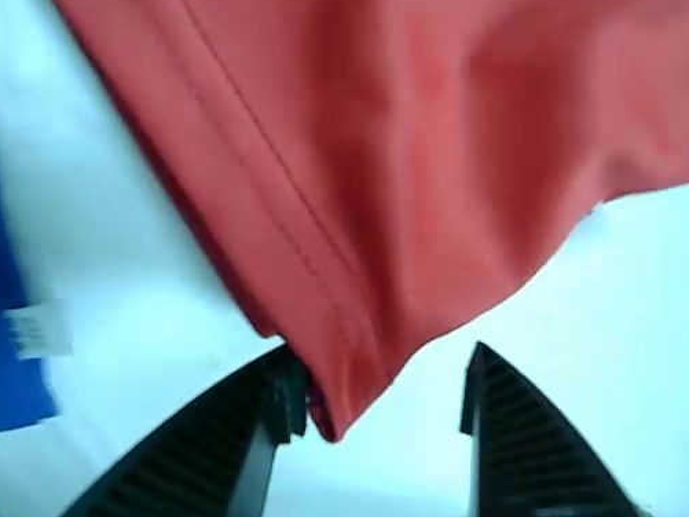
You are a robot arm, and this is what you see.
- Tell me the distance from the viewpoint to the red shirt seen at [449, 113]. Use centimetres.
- 12.9 centimetres
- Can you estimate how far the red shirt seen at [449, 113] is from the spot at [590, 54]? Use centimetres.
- 2.9 centimetres
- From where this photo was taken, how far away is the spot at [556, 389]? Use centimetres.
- 17.5 centimetres
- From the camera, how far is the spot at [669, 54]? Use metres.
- 0.127 metres
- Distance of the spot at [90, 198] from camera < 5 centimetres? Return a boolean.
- false
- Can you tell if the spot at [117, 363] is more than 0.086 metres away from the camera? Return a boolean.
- true
